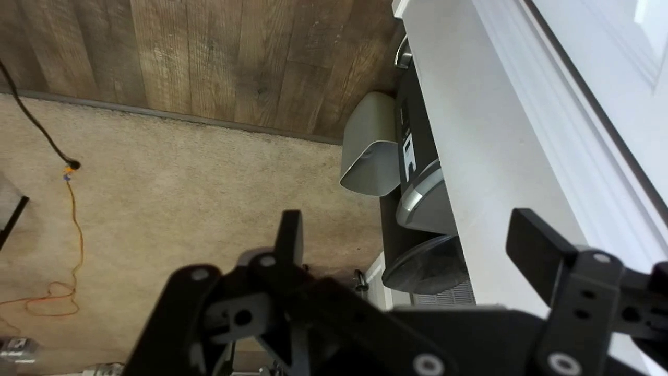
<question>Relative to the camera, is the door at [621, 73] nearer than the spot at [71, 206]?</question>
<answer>Yep</answer>
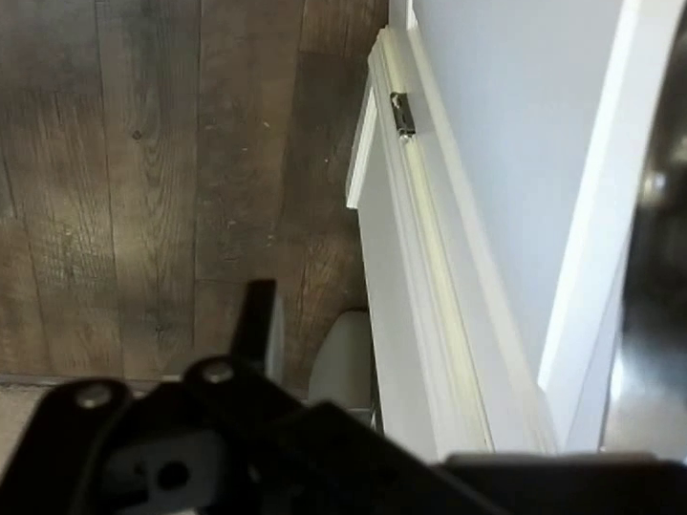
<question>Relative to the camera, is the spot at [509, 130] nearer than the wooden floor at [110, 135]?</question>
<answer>Yep</answer>
